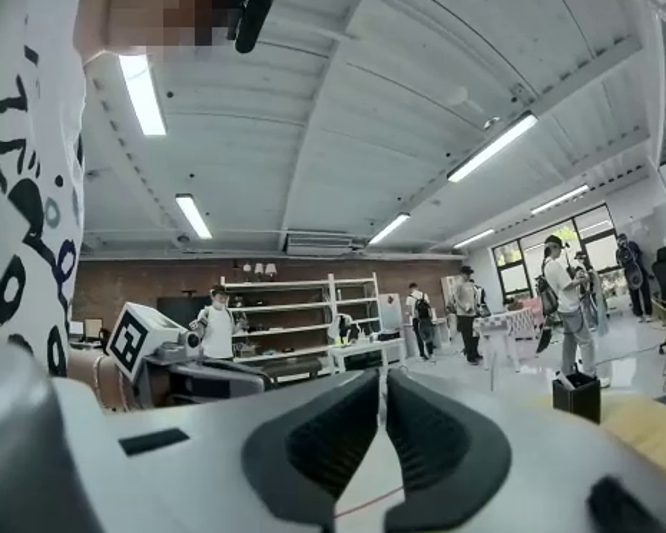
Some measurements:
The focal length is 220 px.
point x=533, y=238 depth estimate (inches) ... 153.5
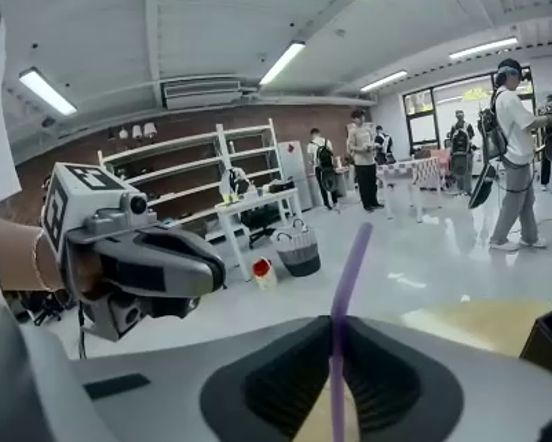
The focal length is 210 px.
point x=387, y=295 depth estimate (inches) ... 56.1
